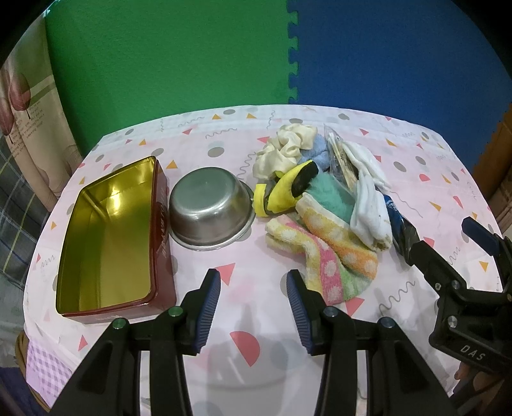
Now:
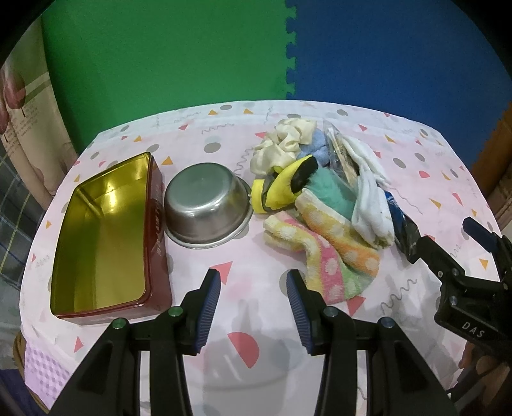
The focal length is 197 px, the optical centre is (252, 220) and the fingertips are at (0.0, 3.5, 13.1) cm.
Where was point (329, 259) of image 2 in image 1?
[328, 261]
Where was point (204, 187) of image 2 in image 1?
[207, 191]
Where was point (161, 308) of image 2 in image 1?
[165, 308]
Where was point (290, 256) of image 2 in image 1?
[290, 258]
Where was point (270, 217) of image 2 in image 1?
[272, 220]
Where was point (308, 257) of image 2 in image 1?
[307, 259]
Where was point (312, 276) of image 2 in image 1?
[311, 278]
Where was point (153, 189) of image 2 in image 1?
[158, 192]
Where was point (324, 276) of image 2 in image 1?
[323, 278]
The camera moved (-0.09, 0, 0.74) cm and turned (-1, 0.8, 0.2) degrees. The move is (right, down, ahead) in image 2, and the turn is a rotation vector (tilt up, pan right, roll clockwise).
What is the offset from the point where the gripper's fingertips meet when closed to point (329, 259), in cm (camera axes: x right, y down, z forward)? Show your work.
Same point in image 1: (328, 261)
Lens distortion: small
Without the rotation = (328, 261) rotated by (1, -0.8, -0.2) degrees = (325, 257)
Disparity in x = 325 - 329 = -4 px, too small to triangulate
Estimated depth ≈ 17.3 cm
Right of the camera ≈ 7.2 cm
Down from the camera ≈ 3.7 cm
From the fingertips = (right, down, depth) - fingertips = (7.2, 3.7, 17.3) - (0.0, 3.5, 13.1) = (7.2, 0.2, 4.2) cm
If I closed now, would that point be between the fingertips? no
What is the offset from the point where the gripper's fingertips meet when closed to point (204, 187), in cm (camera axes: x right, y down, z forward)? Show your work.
Same point in image 1: (207, 191)
Lens distortion: small
Without the rotation = (207, 191) rotated by (1, -0.8, -0.2) degrees = (204, 188)
Disparity in y = 188 - 187 = 1 px, too small to triangulate
Estimated depth ≈ 22.5 cm
Right of the camera ≈ -5.7 cm
Down from the camera ≈ -3.8 cm
From the fingertips = (right, down, depth) - fingertips = (-5.7, -3.8, 22.5) - (0.0, 3.5, 13.1) = (-5.7, -7.3, 9.4) cm
If I closed now, would that point be between the fingertips? no
